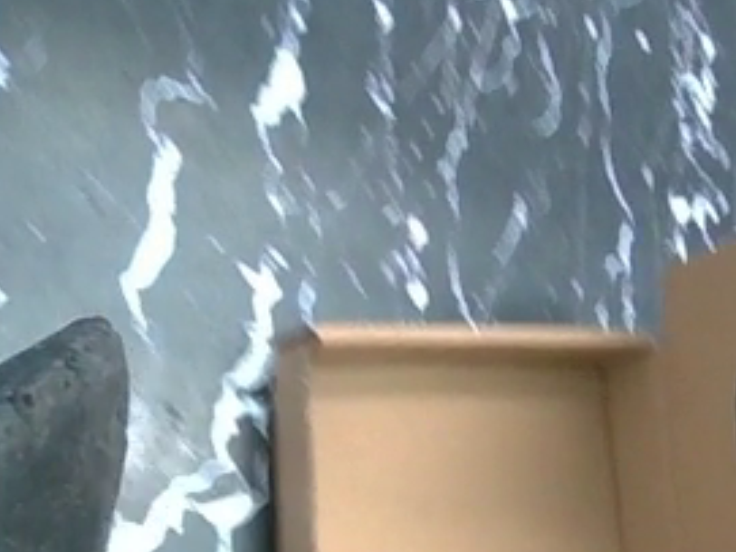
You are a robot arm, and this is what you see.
i need the depth for pixel (289, 455)
[metres] Roughly is fine.

The camera is 0.37 m from pixel (289, 455).

Give the range difference of pixel (718, 382) relative to pixel (14, 493). [metres] Roughly is fine.

0.27 m.

What distance separates pixel (479, 436) from the camera? [metres] Roughly is fine.

The camera is 0.41 m from pixel (479, 436).

Depth estimate for pixel (549, 267), please. [metres] Roughly is fine.

Somewhere near 0.44 m.

Give me the range from the camera to pixel (636, 267). [metres] Roughly is fine.

Approximately 0.46 m.

How much distance separates the camera from pixel (634, 493)? [metres] Roughly is fine.

Pixel (634, 493) sits about 0.42 m away.

